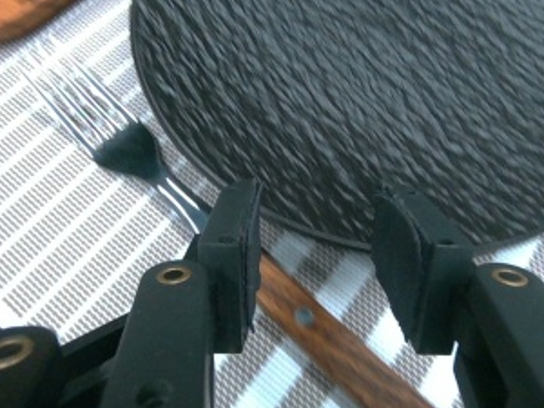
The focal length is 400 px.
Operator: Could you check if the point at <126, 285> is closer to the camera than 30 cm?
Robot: Yes
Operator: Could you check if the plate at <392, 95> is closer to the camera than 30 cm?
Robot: Yes
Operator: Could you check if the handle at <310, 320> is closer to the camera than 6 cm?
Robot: No
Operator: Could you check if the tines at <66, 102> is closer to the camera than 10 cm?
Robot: No
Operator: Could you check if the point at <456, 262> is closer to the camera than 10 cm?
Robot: Yes
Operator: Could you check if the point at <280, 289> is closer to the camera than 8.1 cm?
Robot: No
